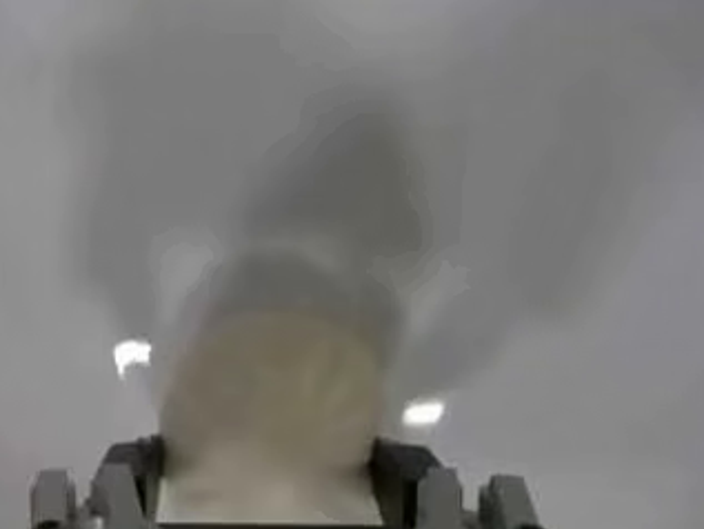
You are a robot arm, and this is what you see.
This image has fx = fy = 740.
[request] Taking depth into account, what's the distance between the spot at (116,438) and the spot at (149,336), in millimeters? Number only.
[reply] 36
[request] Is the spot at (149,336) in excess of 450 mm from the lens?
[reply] no
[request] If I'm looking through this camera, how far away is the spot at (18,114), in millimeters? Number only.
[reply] 211
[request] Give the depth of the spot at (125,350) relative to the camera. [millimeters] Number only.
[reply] 230
